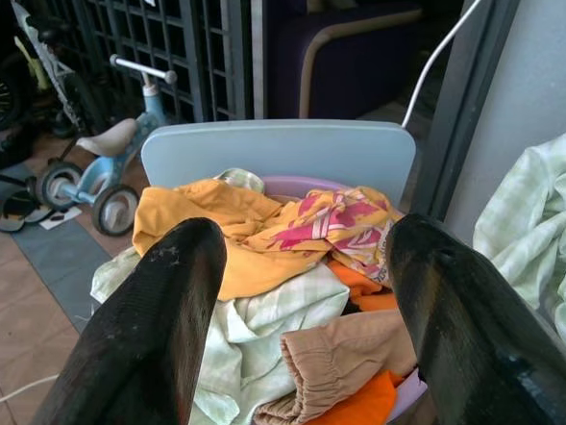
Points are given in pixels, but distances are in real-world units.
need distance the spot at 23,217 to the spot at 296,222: About 1.279 metres.
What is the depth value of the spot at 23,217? About 1.310 metres.
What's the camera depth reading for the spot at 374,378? About 0.312 metres.
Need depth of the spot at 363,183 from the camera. About 0.582 metres.
